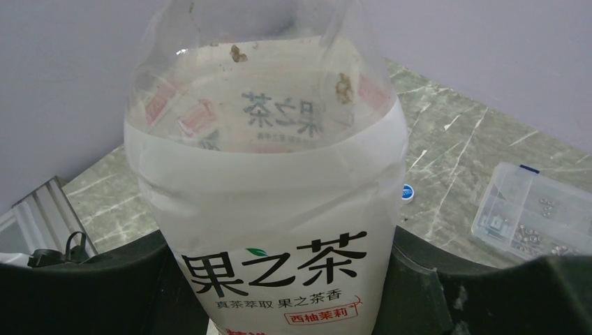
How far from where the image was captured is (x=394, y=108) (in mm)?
68

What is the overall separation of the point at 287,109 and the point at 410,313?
2.06 inches

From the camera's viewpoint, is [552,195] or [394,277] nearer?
[394,277]

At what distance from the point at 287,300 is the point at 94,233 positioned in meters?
0.621

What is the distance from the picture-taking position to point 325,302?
0.269 feet

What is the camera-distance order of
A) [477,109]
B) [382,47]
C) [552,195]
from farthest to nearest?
1. [382,47]
2. [477,109]
3. [552,195]

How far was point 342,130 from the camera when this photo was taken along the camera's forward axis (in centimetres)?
6.3

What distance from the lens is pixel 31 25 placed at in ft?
1.588

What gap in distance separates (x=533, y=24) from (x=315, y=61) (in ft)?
1.796

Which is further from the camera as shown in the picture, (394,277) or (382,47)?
(382,47)

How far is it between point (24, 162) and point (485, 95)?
90.8 centimetres

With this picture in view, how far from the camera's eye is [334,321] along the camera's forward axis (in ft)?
0.287

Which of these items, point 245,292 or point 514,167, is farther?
point 514,167

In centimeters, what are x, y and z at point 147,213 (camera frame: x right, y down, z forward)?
(-28.9, 9.0, 56.7)

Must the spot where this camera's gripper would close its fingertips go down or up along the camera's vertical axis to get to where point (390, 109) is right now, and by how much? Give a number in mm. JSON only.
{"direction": "up", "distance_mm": 31}

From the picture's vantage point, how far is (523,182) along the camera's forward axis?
17.90 inches

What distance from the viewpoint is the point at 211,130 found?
62 mm

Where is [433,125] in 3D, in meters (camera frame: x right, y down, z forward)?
(0.254, -0.079, 0.582)

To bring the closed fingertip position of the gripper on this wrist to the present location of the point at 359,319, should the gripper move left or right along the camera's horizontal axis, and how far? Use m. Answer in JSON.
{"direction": "right", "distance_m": 0.023}

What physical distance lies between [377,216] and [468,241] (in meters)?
0.467

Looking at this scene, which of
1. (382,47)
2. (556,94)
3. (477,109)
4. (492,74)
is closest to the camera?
(556,94)

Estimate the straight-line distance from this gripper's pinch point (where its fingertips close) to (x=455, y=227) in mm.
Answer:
416

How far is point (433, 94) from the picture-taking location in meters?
0.623

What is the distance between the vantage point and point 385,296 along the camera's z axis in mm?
86

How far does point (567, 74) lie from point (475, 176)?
200mm

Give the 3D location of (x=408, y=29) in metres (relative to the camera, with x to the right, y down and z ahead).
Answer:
(0.218, -0.277, 0.611)

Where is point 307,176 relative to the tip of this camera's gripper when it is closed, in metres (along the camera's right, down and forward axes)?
(0.007, -0.017, -0.086)
